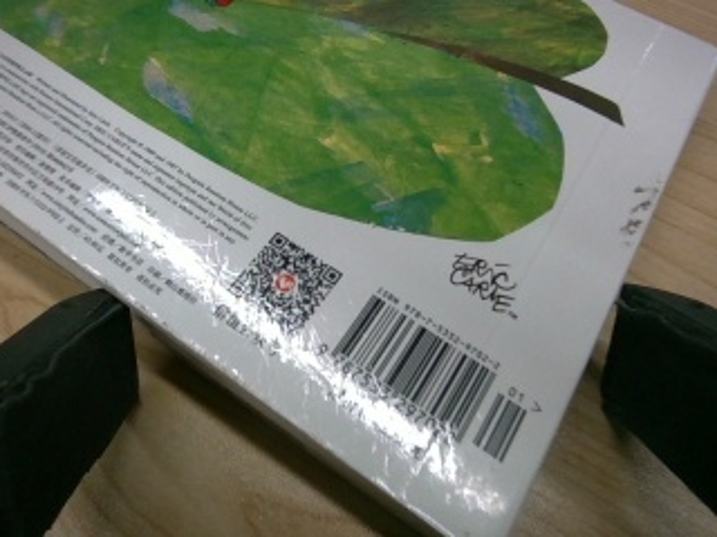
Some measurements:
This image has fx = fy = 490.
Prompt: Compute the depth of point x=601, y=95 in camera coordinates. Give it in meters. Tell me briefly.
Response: Maybe 0.100m.

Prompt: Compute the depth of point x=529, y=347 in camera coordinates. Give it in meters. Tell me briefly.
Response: Maybe 0.076m.

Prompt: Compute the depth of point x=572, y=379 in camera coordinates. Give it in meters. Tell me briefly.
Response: Maybe 0.075m.

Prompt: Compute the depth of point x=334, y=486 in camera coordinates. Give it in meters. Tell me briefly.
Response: Maybe 0.087m.

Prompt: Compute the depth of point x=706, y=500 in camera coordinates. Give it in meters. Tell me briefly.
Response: Maybe 0.070m.

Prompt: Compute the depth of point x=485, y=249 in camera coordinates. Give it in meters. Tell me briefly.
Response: Maybe 0.083m.

